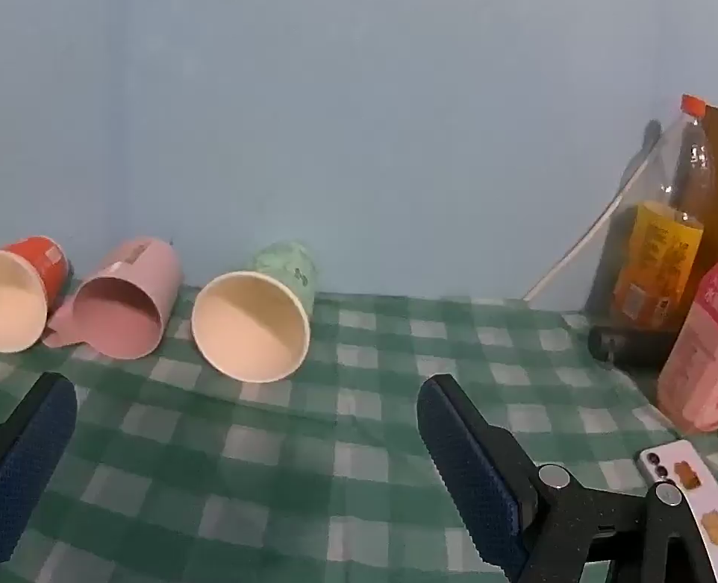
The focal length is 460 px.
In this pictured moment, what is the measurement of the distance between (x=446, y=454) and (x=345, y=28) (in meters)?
0.356

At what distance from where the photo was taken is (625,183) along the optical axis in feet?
1.467

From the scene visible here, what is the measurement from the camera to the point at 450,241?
451 mm

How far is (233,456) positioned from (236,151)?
10.12 inches

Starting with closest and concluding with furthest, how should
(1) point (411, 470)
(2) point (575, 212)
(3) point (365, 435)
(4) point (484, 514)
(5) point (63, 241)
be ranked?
(4) point (484, 514) < (1) point (411, 470) < (3) point (365, 435) < (5) point (63, 241) < (2) point (575, 212)

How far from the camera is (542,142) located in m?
0.415

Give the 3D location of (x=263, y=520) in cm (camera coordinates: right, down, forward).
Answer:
(-4.6, 12.7, 22.7)

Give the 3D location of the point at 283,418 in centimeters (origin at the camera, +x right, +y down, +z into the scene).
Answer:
(-4.8, 8.7, 30.3)

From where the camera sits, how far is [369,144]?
395 mm

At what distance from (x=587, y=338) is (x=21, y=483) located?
491mm

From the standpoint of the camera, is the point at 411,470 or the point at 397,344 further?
the point at 397,344

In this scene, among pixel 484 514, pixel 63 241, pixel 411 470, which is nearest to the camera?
pixel 484 514

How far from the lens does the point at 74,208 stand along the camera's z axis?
379 mm

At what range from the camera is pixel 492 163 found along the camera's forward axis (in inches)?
16.47

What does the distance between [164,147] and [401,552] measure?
0.367 m

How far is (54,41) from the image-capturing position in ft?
0.988

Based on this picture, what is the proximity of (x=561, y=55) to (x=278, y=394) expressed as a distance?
1.305 ft

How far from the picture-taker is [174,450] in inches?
10.07

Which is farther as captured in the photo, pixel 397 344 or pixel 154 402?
pixel 397 344

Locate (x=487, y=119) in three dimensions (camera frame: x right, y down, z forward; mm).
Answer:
(125, -154, 398)

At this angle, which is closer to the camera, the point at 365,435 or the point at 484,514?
the point at 484,514

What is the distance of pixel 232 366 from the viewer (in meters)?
0.332

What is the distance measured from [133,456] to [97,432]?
0.109 feet
